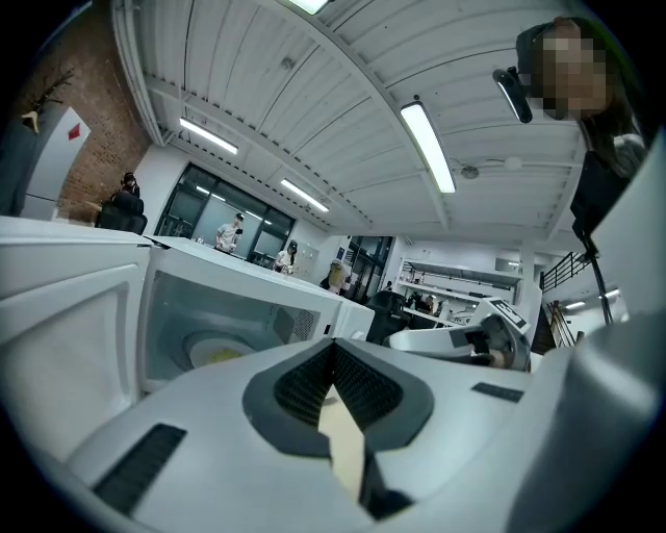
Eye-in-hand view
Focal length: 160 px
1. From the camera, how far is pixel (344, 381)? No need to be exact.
9 centimeters
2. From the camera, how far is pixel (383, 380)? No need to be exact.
6 centimeters
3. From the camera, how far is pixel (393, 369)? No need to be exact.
7 centimeters
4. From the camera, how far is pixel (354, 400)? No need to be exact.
8 centimeters
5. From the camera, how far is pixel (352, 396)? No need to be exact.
8 centimeters
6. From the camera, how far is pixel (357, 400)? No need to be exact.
8 centimeters
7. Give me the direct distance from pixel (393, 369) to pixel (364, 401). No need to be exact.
3 centimeters
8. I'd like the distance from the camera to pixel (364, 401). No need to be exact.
7 centimeters
